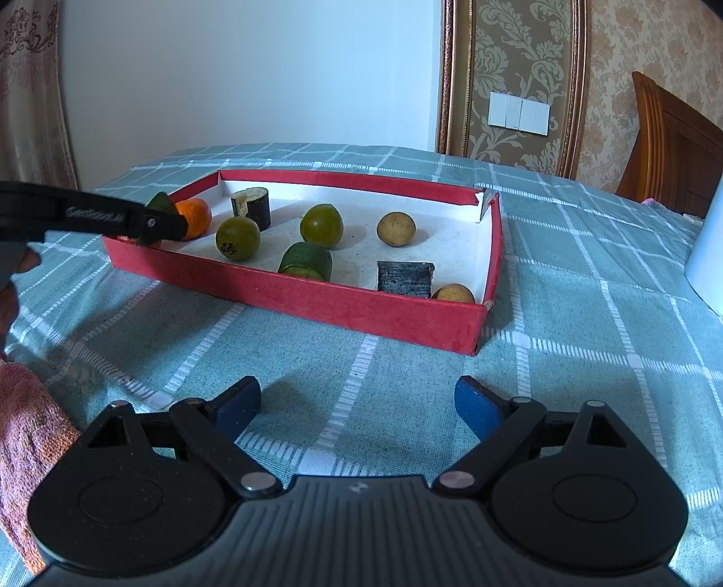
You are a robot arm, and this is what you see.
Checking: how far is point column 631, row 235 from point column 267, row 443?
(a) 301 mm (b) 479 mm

(b) 479 mm

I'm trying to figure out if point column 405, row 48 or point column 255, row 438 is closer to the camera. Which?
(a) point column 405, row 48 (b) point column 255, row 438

(b) point column 255, row 438

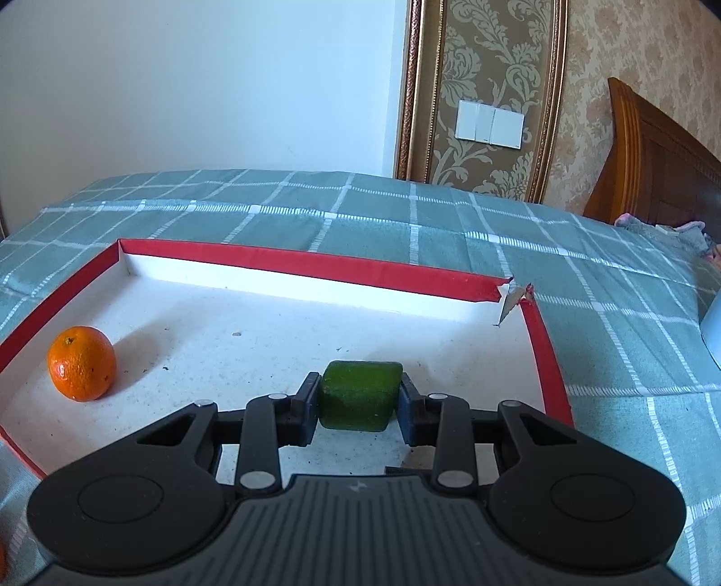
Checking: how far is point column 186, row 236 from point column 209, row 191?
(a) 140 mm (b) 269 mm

(a) 140 mm

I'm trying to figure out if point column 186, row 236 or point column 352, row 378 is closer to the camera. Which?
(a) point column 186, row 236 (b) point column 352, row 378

(b) point column 352, row 378

